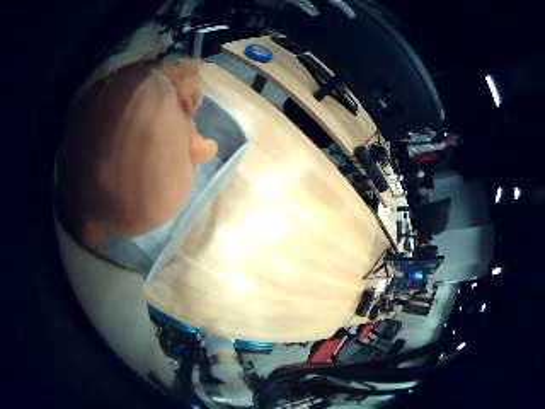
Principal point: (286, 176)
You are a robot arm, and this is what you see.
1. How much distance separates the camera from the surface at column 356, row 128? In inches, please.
23.3 inches
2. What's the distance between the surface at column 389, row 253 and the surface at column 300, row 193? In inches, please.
42.2 inches
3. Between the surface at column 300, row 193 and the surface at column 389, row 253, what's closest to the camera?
the surface at column 300, row 193
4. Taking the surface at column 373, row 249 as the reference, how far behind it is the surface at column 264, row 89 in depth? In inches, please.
27.6 inches
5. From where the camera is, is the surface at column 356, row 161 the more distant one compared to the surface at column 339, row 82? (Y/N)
Y
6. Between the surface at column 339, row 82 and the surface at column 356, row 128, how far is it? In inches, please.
11.2 inches
